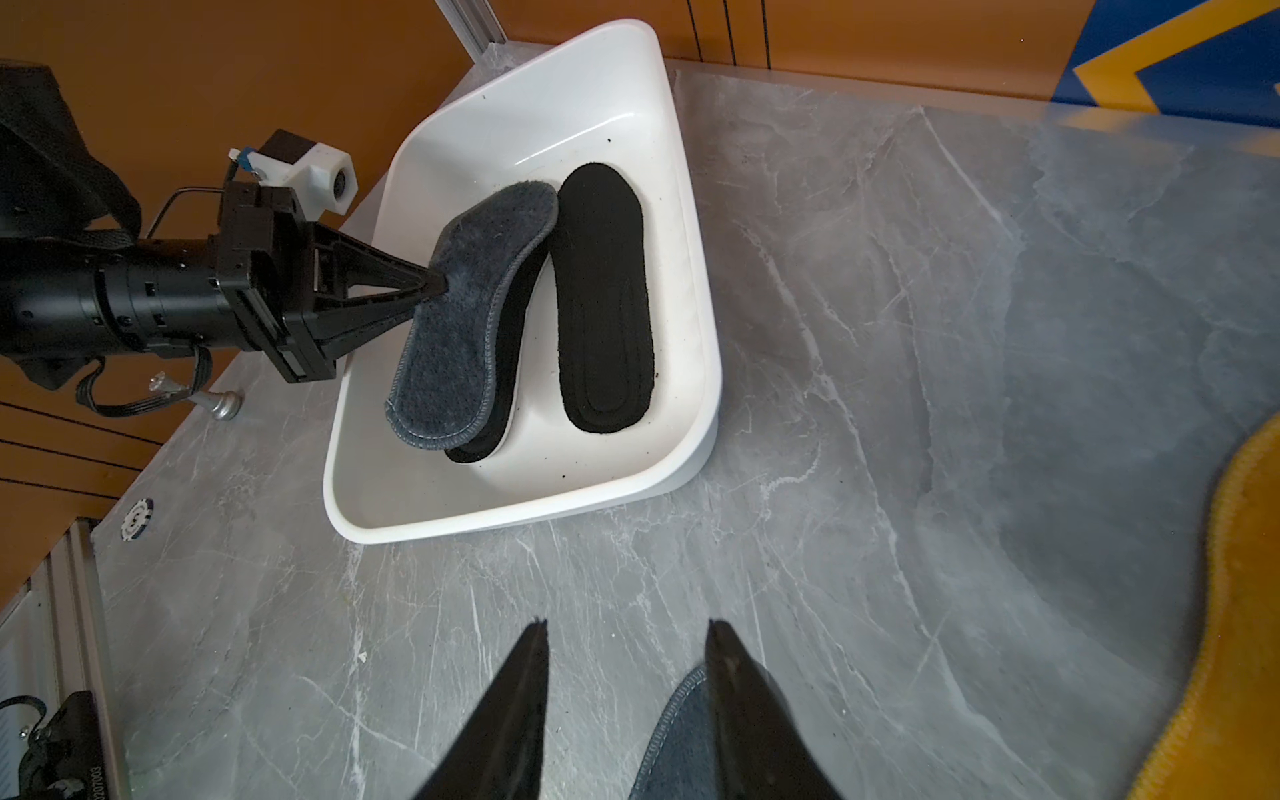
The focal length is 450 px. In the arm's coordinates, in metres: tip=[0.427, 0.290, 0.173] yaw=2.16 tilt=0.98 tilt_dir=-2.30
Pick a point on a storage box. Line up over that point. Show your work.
Storage box: at (485, 521)
Spot straight below the gripper: (738, 640)
Gap right in the picture ≈ -0.110 m
Gap up in the picture ≈ 0.050 m
Picture right, in the arm's axes = (cos(yaw), sin(yaw)) = (cos(2.16), sin(2.16)) = (-0.556, 0.831)
Picture up, in the arm's axes = (-sin(yaw), cos(yaw)) = (-0.831, -0.556)
Move = gap right × picture right + gap up × picture up = -0.110 × (-0.556, 0.831) + 0.050 × (-0.831, -0.556) = (0.020, -0.119) m
Goal = tip + move = (0.427, 0.290) + (0.020, -0.119) = (0.447, 0.171) m
Distance to move = √(0.020² + (-0.119)²) = 0.121 m
Lined up to begin with (within 0.02 m)? 0.121 ≥ 0.02, so no
